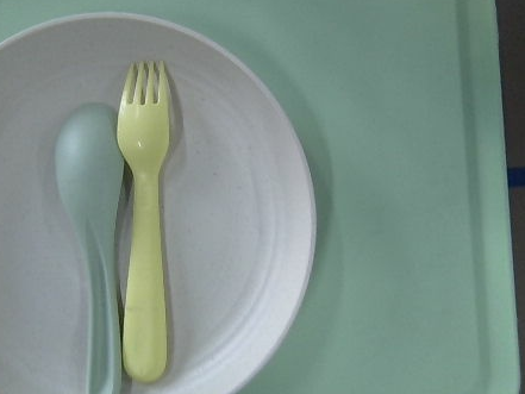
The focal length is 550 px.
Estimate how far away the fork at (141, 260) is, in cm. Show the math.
Actual span ~ 16.0 cm
Endpoints: (140, 381), (143, 62)
Span in pixels = sqrt((143 - 140)**2 + (381 - 62)**2) = 319 px
Distance from the camera = focal length * actual span / span in pixels = 550 * 16.0 / 319 = 27.6 cm
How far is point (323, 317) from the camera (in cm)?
28.5
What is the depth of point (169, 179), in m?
0.284
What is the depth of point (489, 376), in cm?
27.8
